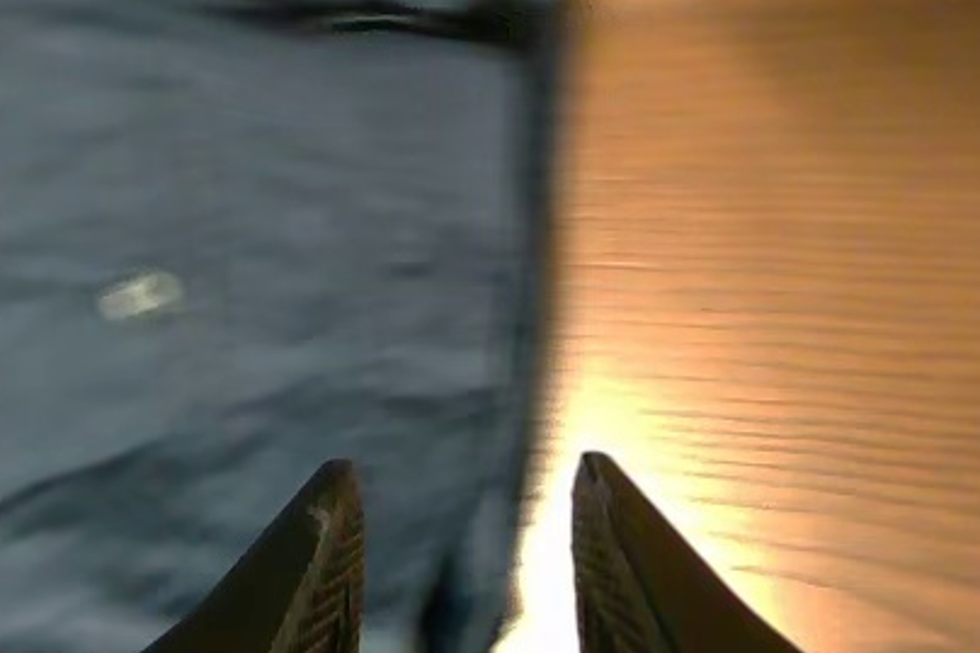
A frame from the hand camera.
### how much further forward from the gripper tips to the shorts at (180, 234)
Answer in m. Roughly is fine.
0.19 meters.

### So is the shorts at (180, 234) left of the fingers, or right of them?
Left.

